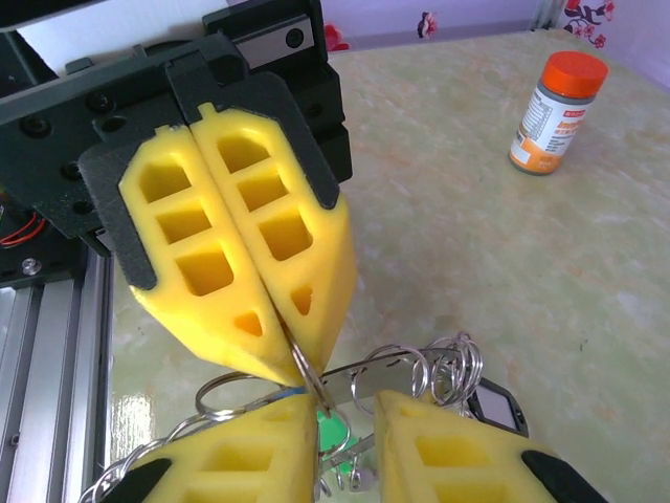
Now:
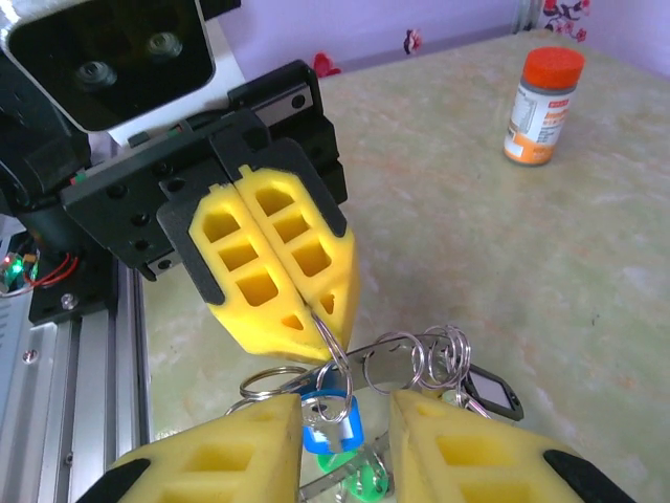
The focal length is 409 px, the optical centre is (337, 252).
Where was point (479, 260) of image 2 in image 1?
[473, 269]
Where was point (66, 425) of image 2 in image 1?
[15, 403]
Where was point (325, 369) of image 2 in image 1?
moved
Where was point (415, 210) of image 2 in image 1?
[411, 207]
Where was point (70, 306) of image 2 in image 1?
[32, 272]
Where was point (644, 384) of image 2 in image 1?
[625, 417]
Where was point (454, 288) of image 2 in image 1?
[444, 296]
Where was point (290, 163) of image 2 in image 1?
moved
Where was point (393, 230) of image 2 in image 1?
[386, 226]
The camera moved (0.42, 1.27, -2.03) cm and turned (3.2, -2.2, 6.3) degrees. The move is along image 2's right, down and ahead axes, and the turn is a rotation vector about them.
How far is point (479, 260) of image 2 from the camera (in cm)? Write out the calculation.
Match in image 1: (473, 269)
Lens distortion: small
Corrected for the turn = (473, 269) rotated by (-3.2, 2.2, -6.3) degrees = (493, 276)
Disparity in y = 276 - 260 = 16 px
Pixels from centre = 276 - 252 = 24 px
Depth = (focal length × move down - pixels from centre × move ahead) / disparity = (409 × 1.27 - 24 × (-2.03)) / 16 = (519.43 - (-48.72)) / 16 = 568.15 / 16 = 35.5 cm
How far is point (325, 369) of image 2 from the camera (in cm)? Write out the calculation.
Match in image 1: it moved, so can't triangulate
Depth by eye ≈ 12.3 cm
